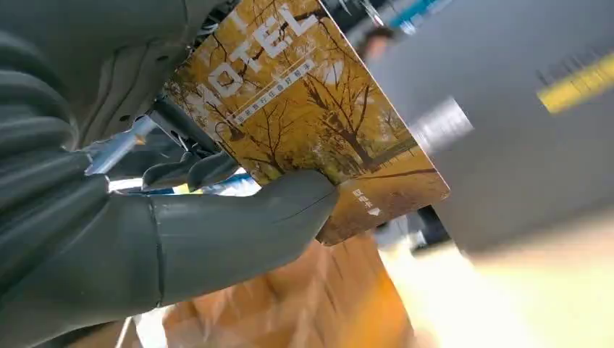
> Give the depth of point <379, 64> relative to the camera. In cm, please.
35.0 cm
